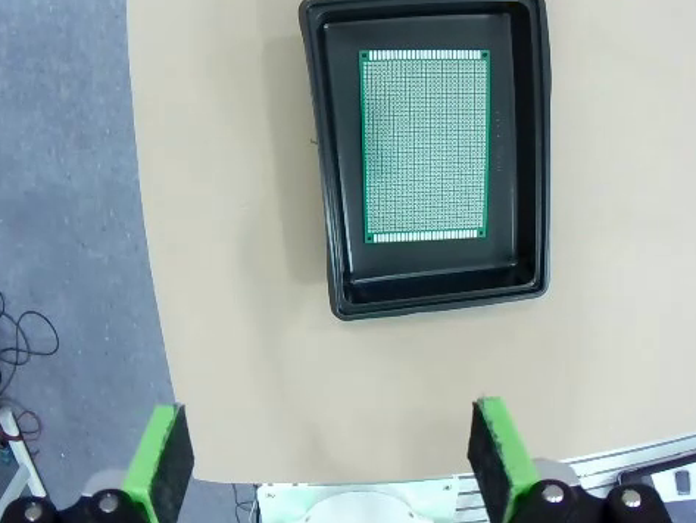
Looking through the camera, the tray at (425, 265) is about 34.4 cm away.
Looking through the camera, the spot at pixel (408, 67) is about 29.8 cm away.
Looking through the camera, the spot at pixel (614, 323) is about 37.3 cm away.
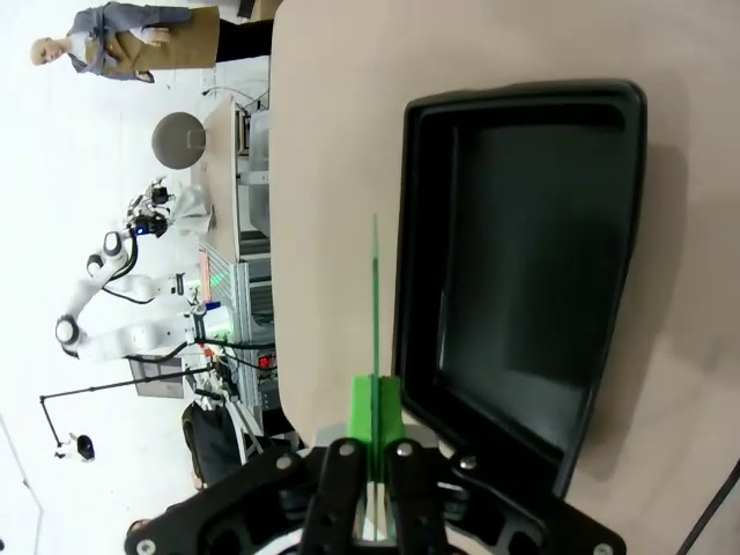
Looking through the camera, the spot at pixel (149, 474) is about 275.0 cm away.
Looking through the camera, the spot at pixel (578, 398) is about 17.9 cm away.
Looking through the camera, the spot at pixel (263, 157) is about 169.0 cm away.
